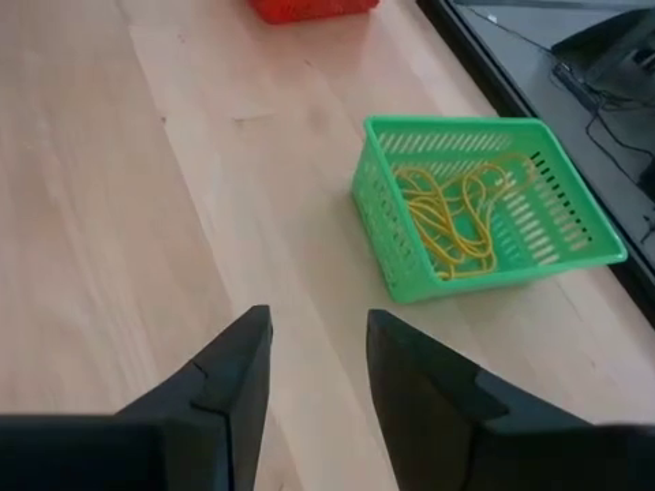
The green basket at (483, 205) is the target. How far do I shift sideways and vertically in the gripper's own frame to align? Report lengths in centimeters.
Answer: 14.2cm to the right and 3.1cm down
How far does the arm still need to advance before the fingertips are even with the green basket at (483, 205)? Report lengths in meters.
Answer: approximately 0.229m
